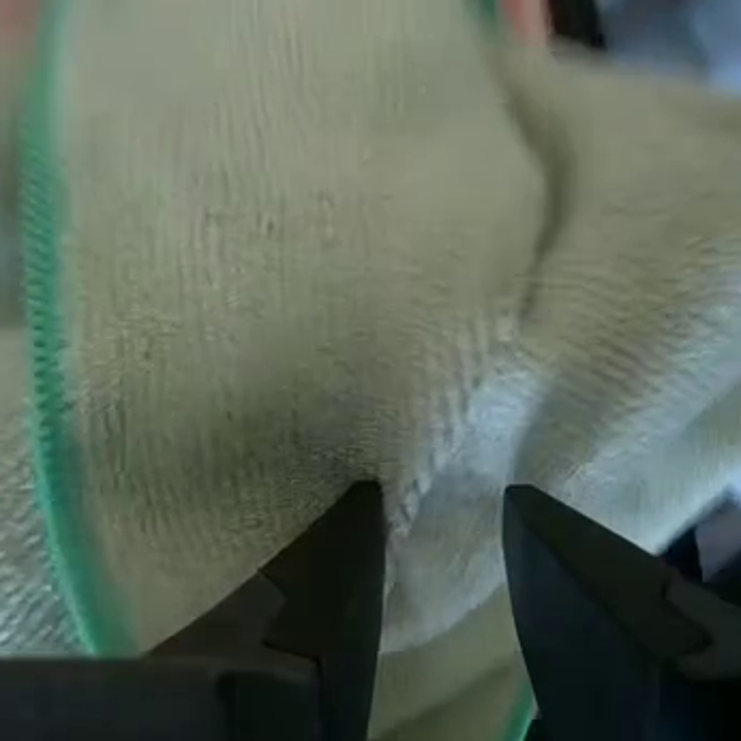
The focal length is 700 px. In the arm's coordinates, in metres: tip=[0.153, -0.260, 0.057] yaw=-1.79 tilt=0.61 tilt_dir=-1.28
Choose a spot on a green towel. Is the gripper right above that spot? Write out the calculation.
Green towel: at (431, 459)
Where the gripper would land: (447, 512)
Gap right in the picture ≈ -0.008 m
Gap up in the picture ≈ 0.009 m
Picture right, in the arm's axes = (cos(yaw), sin(yaw)) = (cos(-1.79), sin(-1.79)) = (-0.217, -0.976)
Picture up, in the arm's axes = (-sin(yaw), cos(yaw)) = (0.976, -0.217)
Move = gap right * picture right + gap up * picture up = -0.008 * (-0.217, -0.976) + 0.009 * (0.976, -0.217) = (0.011, 0.006) m
New position = tip + move = (0.153, -0.260) + (0.011, 0.006) = (0.164, -0.254) m
Length of the move = sqrt(0.011^2 + 0.006^2) = 0.013 m
Lined up (within 0.02 m)? 0.013 < 0.02, so yes
